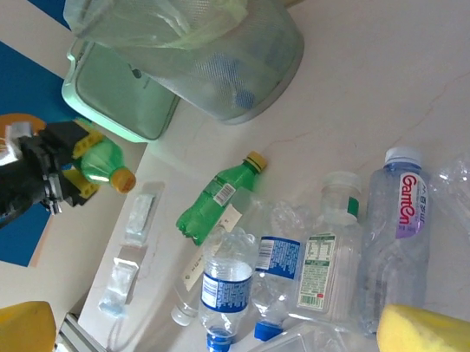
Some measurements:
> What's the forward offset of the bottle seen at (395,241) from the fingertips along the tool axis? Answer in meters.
0.178 m
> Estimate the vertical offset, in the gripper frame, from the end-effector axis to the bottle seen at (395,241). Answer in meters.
0.093 m down
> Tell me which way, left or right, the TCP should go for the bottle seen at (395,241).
right
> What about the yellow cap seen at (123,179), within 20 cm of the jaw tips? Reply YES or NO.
NO
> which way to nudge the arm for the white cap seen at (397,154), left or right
right
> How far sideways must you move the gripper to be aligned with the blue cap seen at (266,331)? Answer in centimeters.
5.6 cm right
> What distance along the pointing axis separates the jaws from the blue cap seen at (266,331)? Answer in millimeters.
194 mm
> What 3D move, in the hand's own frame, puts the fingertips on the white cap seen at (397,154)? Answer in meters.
0.178 m right; 0.039 m down; 0.247 m forward
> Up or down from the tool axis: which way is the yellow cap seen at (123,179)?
down
